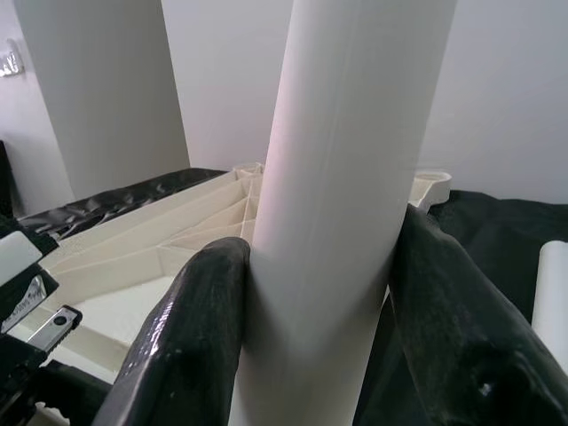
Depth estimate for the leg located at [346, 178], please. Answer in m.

0.071 m.

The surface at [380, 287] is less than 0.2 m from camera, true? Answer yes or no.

Yes.

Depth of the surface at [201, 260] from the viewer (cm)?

7.3 cm.

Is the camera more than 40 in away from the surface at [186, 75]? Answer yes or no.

No.

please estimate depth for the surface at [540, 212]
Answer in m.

0.467 m.

